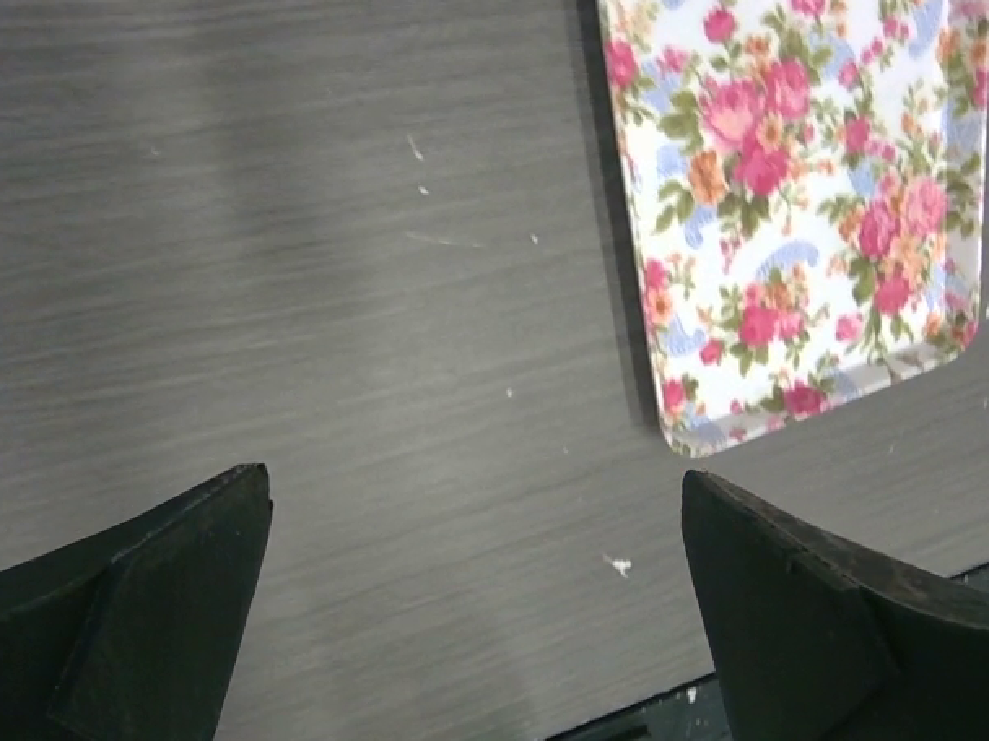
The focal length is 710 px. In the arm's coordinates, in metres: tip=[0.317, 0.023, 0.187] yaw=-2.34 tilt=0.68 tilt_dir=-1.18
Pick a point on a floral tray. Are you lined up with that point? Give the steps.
Floral tray: at (802, 104)
Spot straight below the gripper: (355, 340)
Offset right in the picture ≈ 0.220 m
Offset up in the picture ≈ 0.105 m
Picture right, in the arm's axes = (cos(yaw), sin(yaw)) = (cos(-2.34), sin(-2.34)) = (-0.696, -0.718)
Picture up, in the arm's axes = (-sin(yaw), cos(yaw)) = (0.718, -0.696)
Move = offset right * picture right + offset up * picture up = 0.220 * (-0.696, -0.718) + 0.105 * (0.718, -0.696) = (-0.078, -0.231) m
Target = tip + move = (0.317, 0.023) + (-0.078, -0.231) = (0.239, -0.208) m
Distance to move = sqrt((-0.078)^2 + (-0.231)^2) = 0.244 m
Lined up (within 0.02 m)? 0.244 >= 0.02, so no
